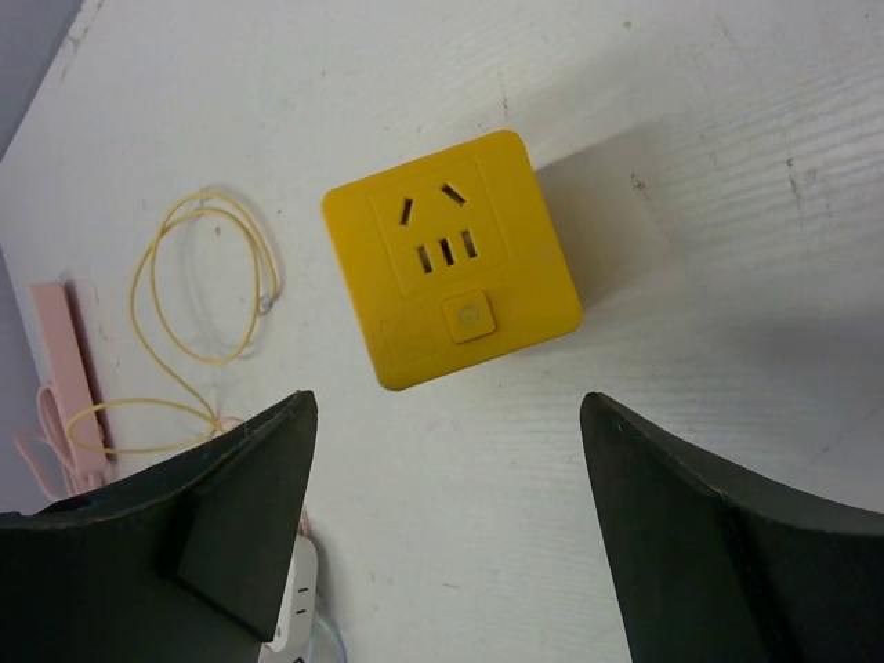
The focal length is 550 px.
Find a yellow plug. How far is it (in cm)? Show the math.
Pixel: (459, 279)
Endpoints: (350, 295), (551, 225)
Apparent span = sqrt((551 - 350)^2 + (295 - 225)^2) = 213 px
Physical span ≈ 5.6 cm
Depth = focal length * physical span / apparent span = 550 * 5.6 / 213 = 14.5 cm
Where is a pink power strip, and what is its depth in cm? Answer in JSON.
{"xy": [69, 386], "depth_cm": 54.3}
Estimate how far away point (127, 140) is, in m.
0.403
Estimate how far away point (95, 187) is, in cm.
45.9
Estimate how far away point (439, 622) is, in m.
0.281
